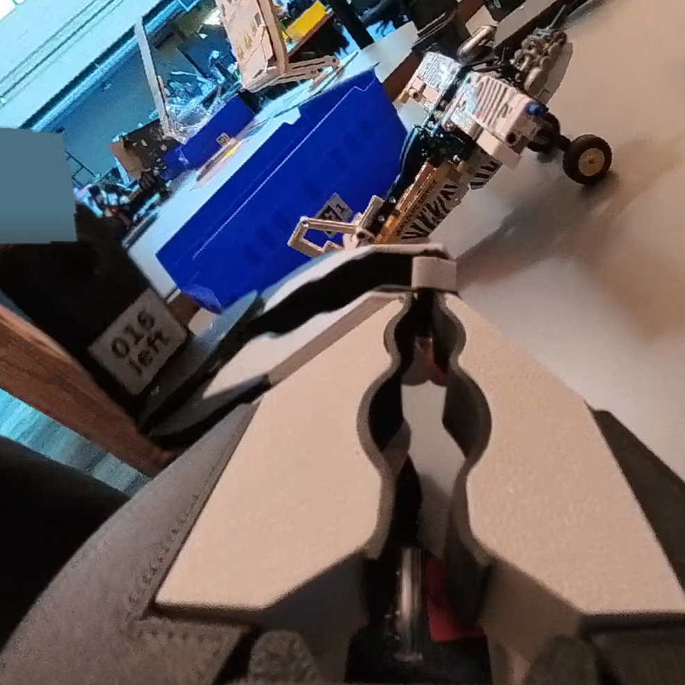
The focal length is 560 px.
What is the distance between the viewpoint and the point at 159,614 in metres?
0.067

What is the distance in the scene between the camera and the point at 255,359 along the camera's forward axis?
0.199 meters

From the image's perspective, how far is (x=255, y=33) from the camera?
132.8 centimetres

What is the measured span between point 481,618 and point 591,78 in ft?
1.668

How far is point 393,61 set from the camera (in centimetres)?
96.5

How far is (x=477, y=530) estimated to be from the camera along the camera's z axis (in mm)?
71

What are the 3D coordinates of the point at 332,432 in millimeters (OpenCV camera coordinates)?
(-1, 14, 90)

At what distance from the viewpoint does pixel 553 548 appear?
6.7 centimetres

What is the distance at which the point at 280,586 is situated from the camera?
6.8 centimetres

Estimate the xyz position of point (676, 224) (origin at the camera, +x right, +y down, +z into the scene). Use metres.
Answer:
(0.180, -0.063, 0.274)

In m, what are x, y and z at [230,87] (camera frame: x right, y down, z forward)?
(-0.927, -2.276, 5.237)

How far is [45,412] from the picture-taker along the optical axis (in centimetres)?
190.8

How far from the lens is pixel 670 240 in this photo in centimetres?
26.9
